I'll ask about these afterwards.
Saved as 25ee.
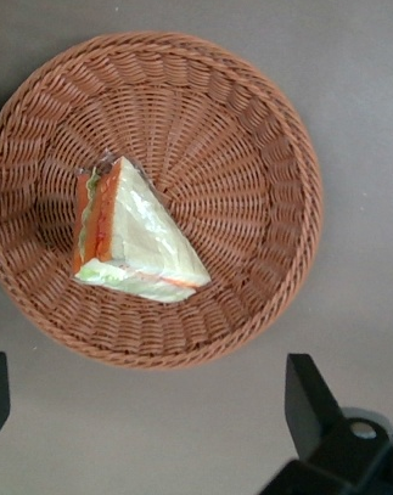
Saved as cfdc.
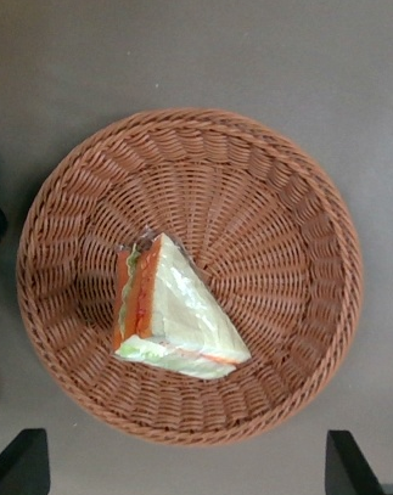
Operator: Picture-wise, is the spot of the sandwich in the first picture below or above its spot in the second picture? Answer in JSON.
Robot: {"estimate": "above"}
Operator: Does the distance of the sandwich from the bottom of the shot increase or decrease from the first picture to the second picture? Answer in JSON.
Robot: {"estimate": "decrease"}
